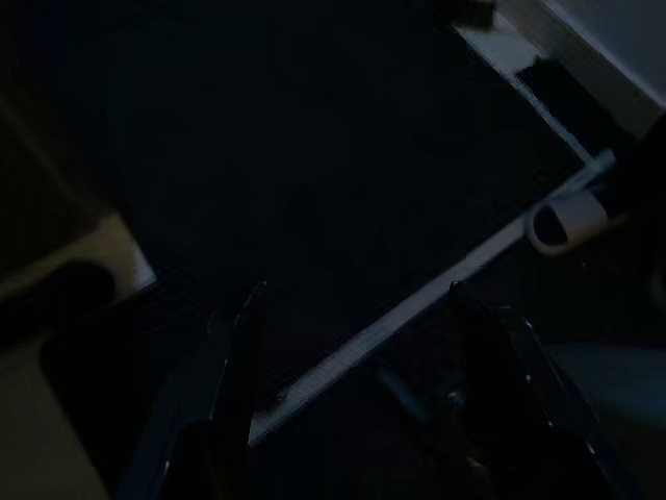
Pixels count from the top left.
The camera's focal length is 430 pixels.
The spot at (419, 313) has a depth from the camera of 71.1 cm.
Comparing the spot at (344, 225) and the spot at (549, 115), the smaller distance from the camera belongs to the spot at (344, 225).
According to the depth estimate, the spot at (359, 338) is 69.1 cm from the camera.
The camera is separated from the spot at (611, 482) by 6.4 cm.
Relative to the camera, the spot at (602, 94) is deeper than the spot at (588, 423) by 85.3 cm.
